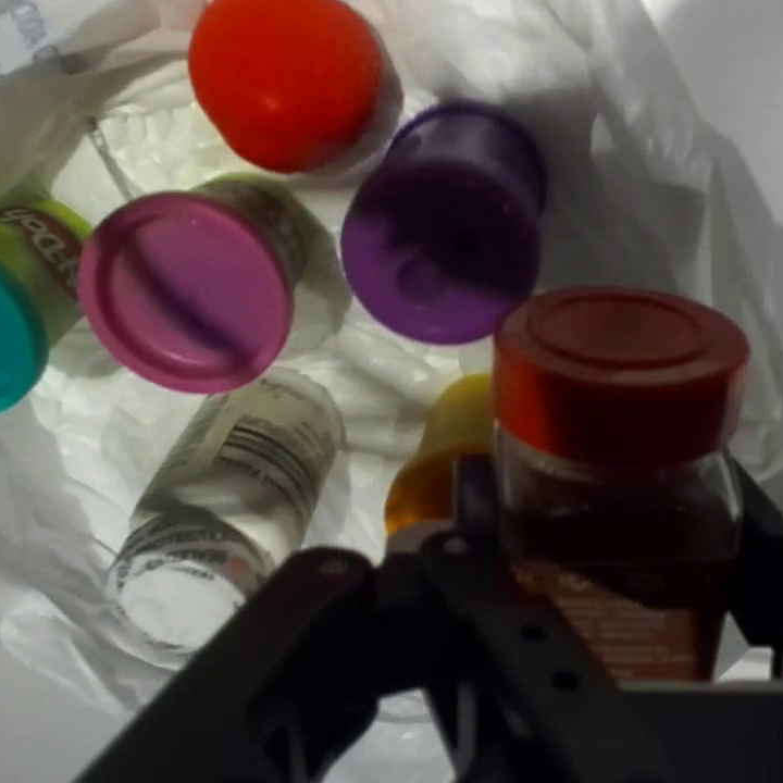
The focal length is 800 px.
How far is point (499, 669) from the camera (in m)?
0.090
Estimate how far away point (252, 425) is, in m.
0.234
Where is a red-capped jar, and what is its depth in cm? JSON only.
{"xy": [618, 402], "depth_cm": 12.4}
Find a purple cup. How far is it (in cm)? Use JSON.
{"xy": [444, 244], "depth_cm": 17.5}
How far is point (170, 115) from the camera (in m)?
0.217
